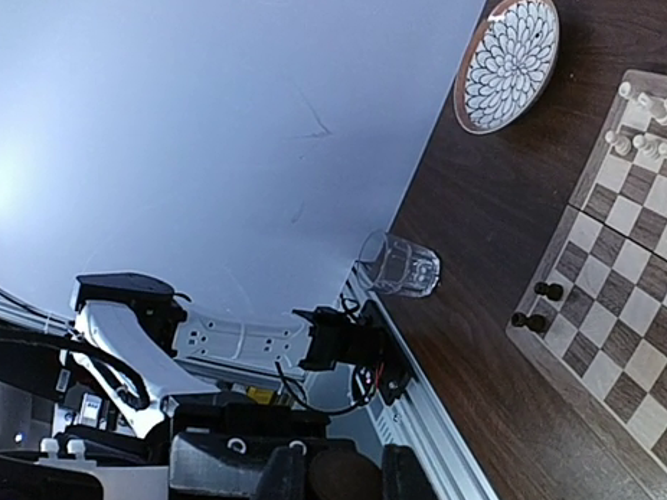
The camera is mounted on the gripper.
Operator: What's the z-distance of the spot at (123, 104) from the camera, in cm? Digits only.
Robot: 69.7
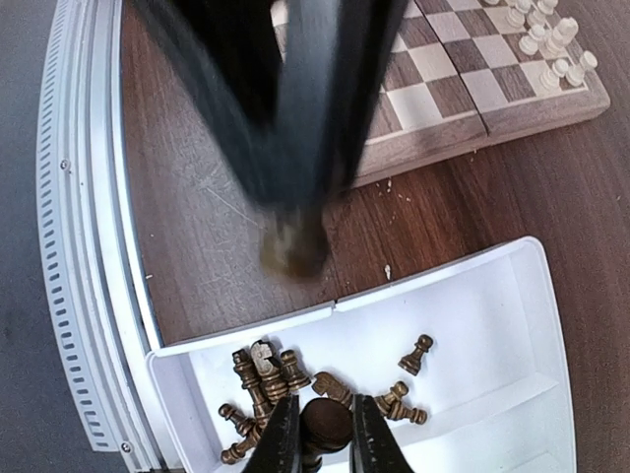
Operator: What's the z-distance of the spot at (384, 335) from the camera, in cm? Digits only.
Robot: 21.6
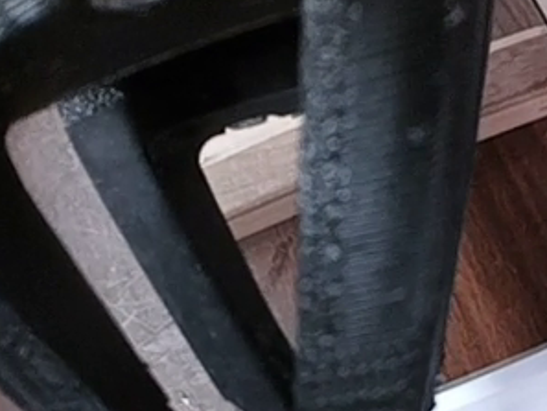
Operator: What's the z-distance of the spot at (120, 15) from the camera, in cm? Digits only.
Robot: 4.0
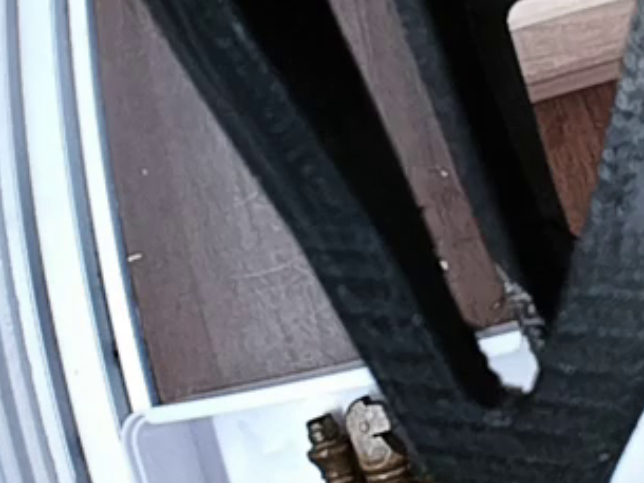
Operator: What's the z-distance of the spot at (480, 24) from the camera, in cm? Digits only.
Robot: 9.6
